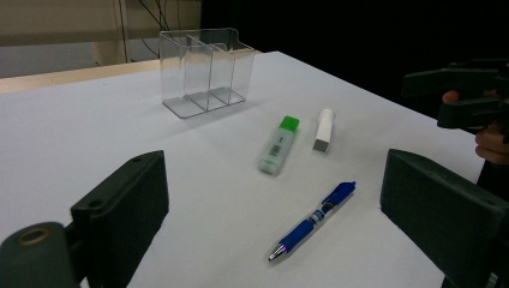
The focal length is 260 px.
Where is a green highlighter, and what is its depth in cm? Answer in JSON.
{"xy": [270, 161], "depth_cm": 29.7}
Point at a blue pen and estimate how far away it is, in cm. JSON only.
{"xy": [345, 189], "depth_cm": 28.5}
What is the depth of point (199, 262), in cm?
20.3
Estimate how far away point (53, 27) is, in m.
1.318
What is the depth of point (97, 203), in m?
0.066
